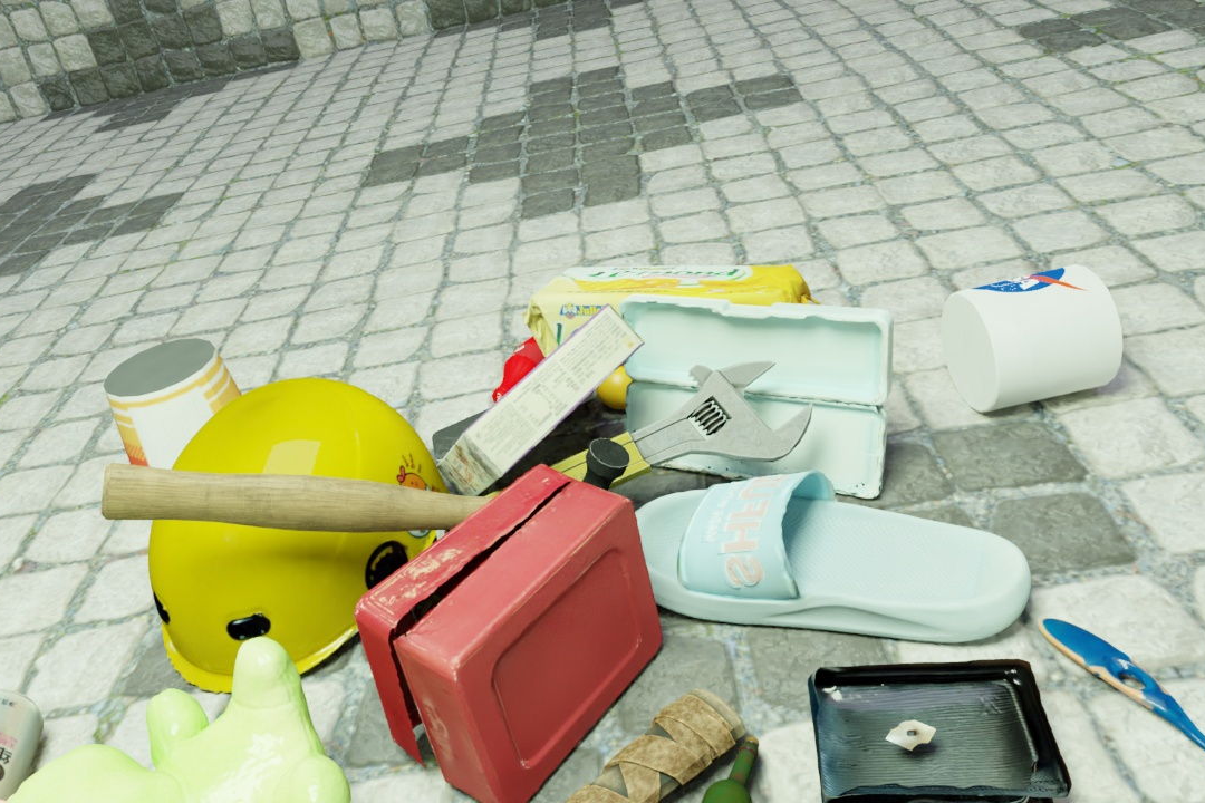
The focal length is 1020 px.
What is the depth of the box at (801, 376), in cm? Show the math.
Edge pixels: (626, 397), (888, 397)
Actual span ≈ 18.9 cm
Apparent span = 888 − 626 = 262 px
Depth = focal length × actual span / apparent span = 1020 × 18.9 / 262 = 73.6 cm
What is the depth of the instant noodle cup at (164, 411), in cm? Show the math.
Edge pixels: (113, 422), (238, 386)
Actual span ≈ 11.1 cm
Apparent span = √((238 − 113)² + (422 − 386)²) = 130 px
Depth = focal length × actual span / apparent span = 1020 × 11.1 / 130 = 87.1 cm
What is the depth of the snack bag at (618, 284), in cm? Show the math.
Edge pixels: (523, 321), (794, 267)
Actual span ≈ 23.9 cm
Apparent span = √((794 − 523)² + (321 − 267)²) = 276 px
Depth = focal length × actual span / apparent span = 1020 × 23.9 / 276 = 88.3 cm
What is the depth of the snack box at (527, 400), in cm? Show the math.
Edge pixels: (447, 486), (626, 323)
Actual span ≈ 17.9 cm
Apparent span = √((626 − 447)² + (486 − 323)²) = 242 px
Depth = focal length × actual span / apparent span = 1020 × 17.9 / 242 = 75.4 cm
